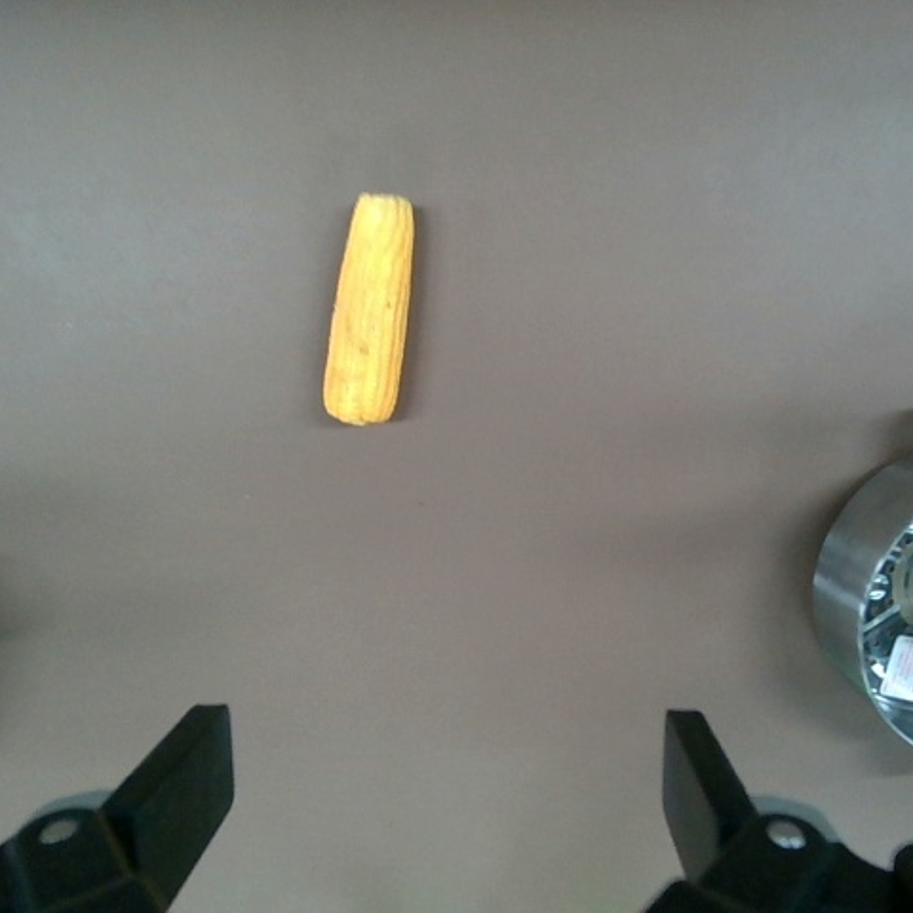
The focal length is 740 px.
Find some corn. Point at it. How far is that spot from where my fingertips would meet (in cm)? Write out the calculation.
Where the fingertips would meet: pixel (454, 727), depth ≈ 16.4 cm
Corn: pixel (377, 261), depth ≈ 48.5 cm
Ahead = object depth - fingertip depth = 48.5 - 16.4 = 32.1 cm
Right of the fingertips ≈ -7.2 cm
Down from the fingertips ≈ -19.0 cm
Distance = sqrt(ahead^2 + right^2 + down^2) = sqrt(32.1^2 + (-7.2)^2 + (-19.0)^2) = 38.0 cm
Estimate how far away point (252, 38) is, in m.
0.490
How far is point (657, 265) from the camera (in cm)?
53.4
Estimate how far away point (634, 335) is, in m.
0.545
